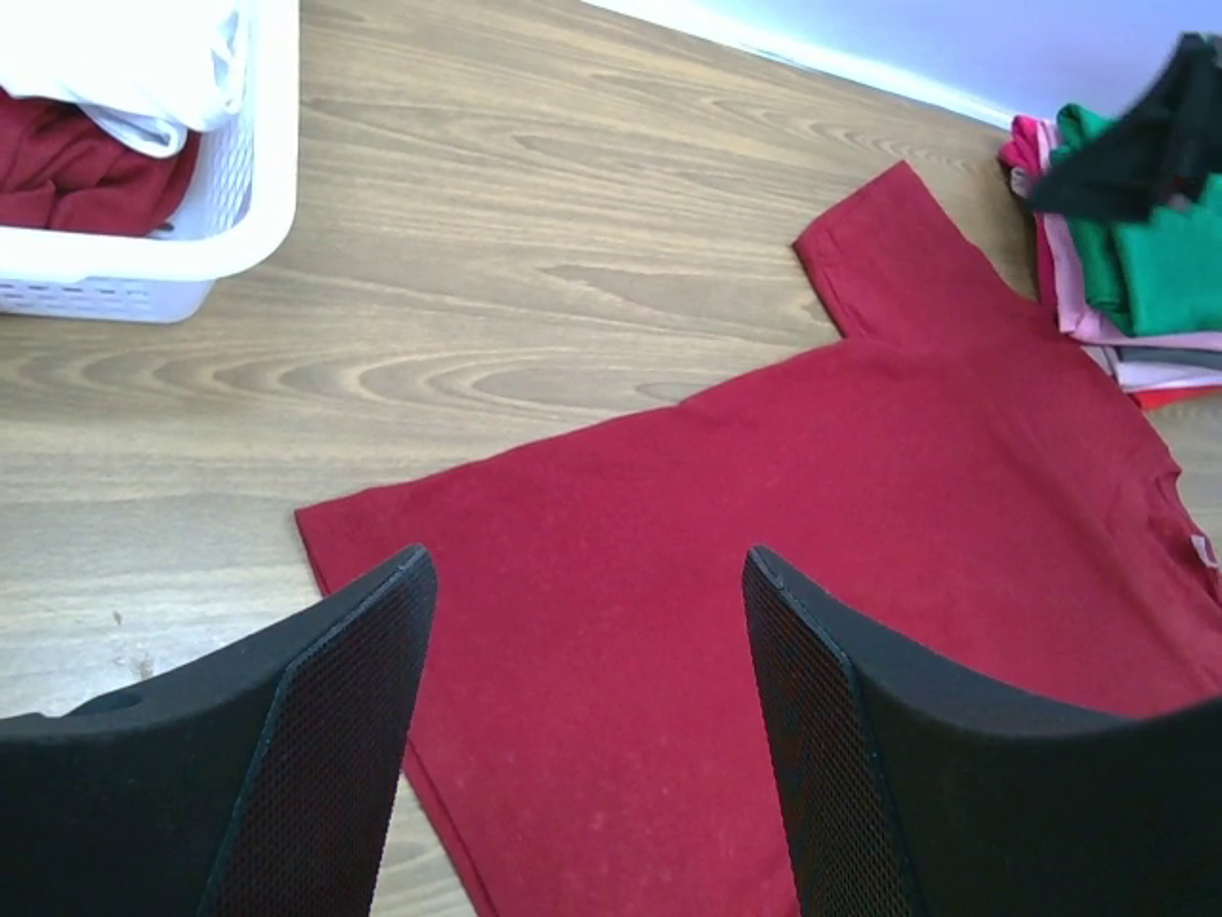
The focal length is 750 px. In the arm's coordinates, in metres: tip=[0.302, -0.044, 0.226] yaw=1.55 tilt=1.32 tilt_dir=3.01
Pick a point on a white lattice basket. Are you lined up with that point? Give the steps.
White lattice basket: pixel (256, 180)
Going straight down, the gripper lands at: (409, 693)
Offset right in the image ≈ -0.089 m
Offset up in the image ≈ 0.159 m
Image right, in the arm's axes = (cos(yaw), sin(yaw)) = (cos(1.55), sin(1.55)) = (0.021, 1.000)
Image up, in the arm's axes = (-sin(yaw), cos(yaw)) = (-1.000, 0.021)
Move = offset right * image right + offset up * image up = -0.089 * (0.021, 1.000) + 0.159 * (-1.000, 0.021) = (-0.161, -0.086) m
New position = tip + move = (0.302, -0.044) + (-0.161, -0.086) = (0.141, -0.130) m
Distance to move = sqrt((-0.161)^2 + (-0.086)^2) = 0.183 m
Lined up (within 0.02 m)? 0.183 >= 0.02, so no
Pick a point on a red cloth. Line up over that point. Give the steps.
Red cloth: pixel (948, 467)
Going straight down, the gripper lands at: (409, 693)
Offset right in the image ≈ 0.346 m
Offset up in the image ≈ 0.166 m
Image right, in the arm's axes = (cos(yaw), sin(yaw)) = (cos(1.55), sin(1.55)) = (0.021, 1.000)
Image up, in the arm's axes = (-sin(yaw), cos(yaw)) = (-1.000, 0.021)
Move = offset right * image right + offset up * image up = 0.346 * (0.021, 1.000) + 0.166 * (-1.000, 0.021) = (-0.159, 0.349) m
New position = tip + move = (0.302, -0.044) + (-0.159, 0.349) = (0.143, 0.305) m
Distance to move = sqrt((-0.159)^2 + 0.349^2) = 0.384 m
Lined up already (within 0.02 m)? 0.384 >= 0.02, so no
